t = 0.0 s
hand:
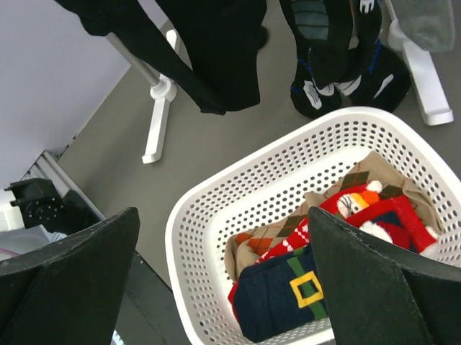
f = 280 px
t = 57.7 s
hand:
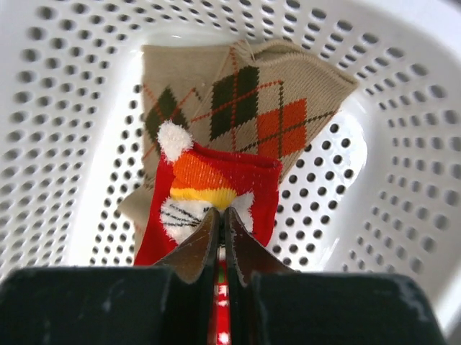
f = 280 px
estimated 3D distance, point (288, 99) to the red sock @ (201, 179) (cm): 8.3
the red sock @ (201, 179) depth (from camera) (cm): 13.4
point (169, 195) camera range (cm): 14.9
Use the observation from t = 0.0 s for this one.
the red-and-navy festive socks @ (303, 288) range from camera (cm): 35.9
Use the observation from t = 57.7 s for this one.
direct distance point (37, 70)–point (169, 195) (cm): 9.8
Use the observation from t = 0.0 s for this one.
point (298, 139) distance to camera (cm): 39.6
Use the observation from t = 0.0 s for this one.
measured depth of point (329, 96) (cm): 38.1
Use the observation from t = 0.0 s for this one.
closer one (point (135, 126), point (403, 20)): point (403, 20)
